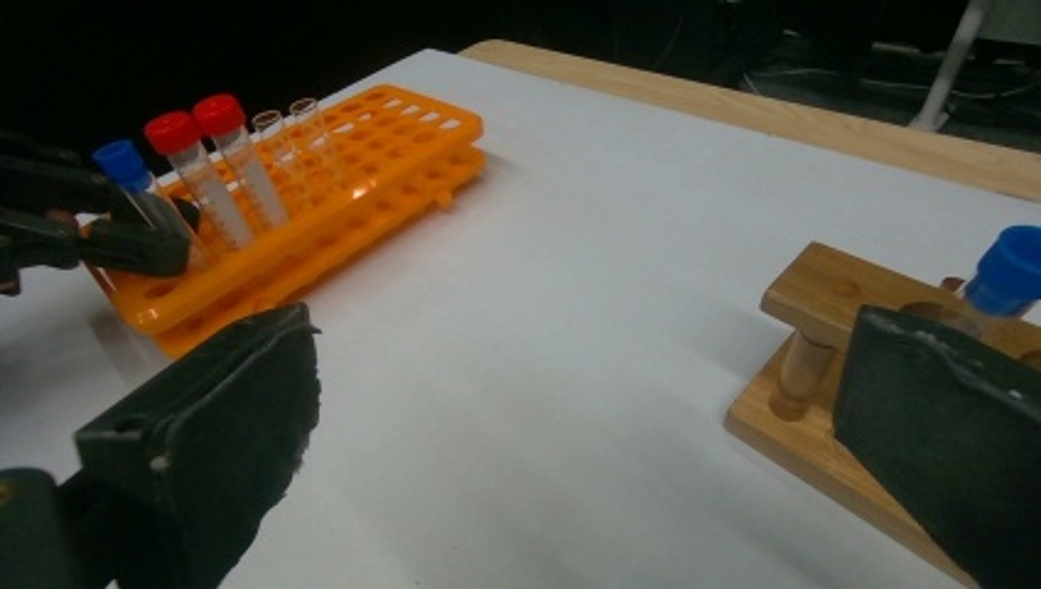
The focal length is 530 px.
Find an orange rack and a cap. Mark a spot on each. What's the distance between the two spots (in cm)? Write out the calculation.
Orange rack: at (398, 158), depth: about 34.2 cm
Cap: at (219, 114), depth: about 25.0 cm
Gap across the image: about 6.4 cm
Depth gap = 34.2 - 25.0 = 9.2 cm
Total distance = sqrt(gap across the image^2 + depth gap^2) = sqrt(6.4^2 + 9.2^2) = 11.2 cm
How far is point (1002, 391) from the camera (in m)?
0.061
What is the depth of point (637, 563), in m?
0.199
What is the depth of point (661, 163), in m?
0.386
